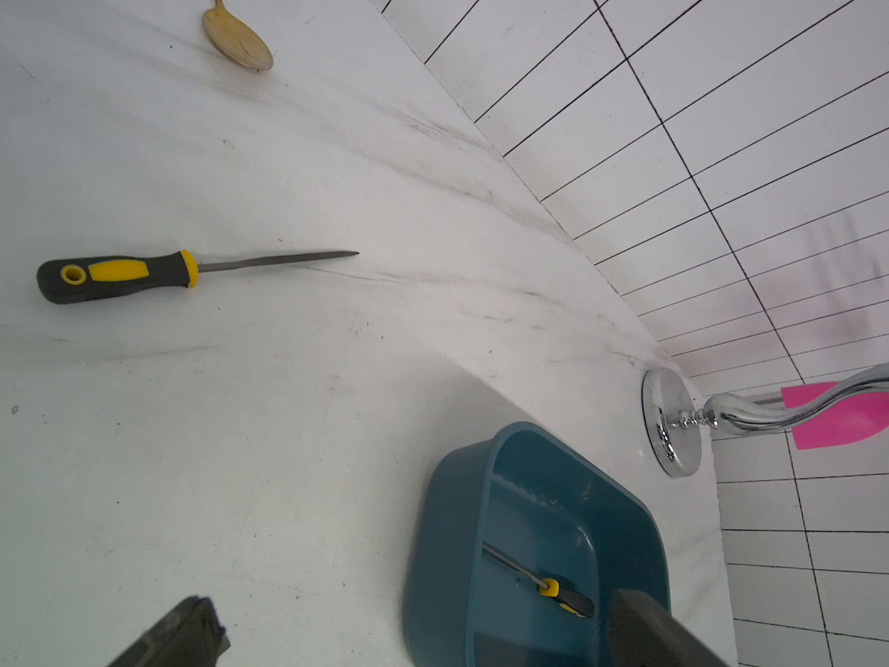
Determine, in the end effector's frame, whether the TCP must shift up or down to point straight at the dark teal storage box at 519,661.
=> down
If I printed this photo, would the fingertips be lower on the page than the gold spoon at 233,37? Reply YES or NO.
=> YES
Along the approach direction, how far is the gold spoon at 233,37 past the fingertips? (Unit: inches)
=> ~10.0 in
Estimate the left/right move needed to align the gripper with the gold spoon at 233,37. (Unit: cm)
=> left 10.1 cm
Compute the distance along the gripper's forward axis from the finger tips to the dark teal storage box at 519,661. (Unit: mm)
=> ~125 mm
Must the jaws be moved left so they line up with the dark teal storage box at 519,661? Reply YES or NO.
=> NO
